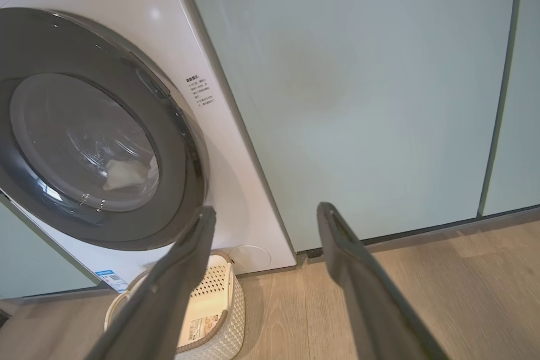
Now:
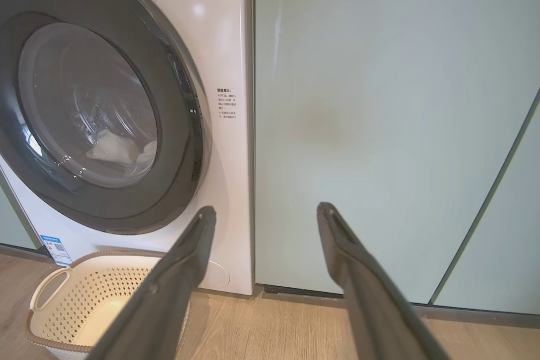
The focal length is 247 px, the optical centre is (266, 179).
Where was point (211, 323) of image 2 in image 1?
[268, 301]
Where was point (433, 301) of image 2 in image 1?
[482, 212]
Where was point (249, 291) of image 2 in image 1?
[293, 262]
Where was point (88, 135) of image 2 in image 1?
[101, 171]
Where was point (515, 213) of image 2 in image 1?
[537, 92]
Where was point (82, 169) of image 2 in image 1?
[102, 202]
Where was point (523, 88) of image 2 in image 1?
out of view
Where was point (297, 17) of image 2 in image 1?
out of view
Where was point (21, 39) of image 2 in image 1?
[4, 105]
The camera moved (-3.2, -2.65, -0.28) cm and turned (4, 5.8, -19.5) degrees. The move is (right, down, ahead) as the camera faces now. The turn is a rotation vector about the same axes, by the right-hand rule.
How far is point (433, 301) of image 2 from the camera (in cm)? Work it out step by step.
In image 1: (482, 212)
Lens distortion: too large to triangulate
Estimated depth ≈ 57.0 cm
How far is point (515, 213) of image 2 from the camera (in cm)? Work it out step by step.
In image 1: (537, 92)
Lens distortion: too large to triangulate
Estimated depth ≈ 43.3 cm
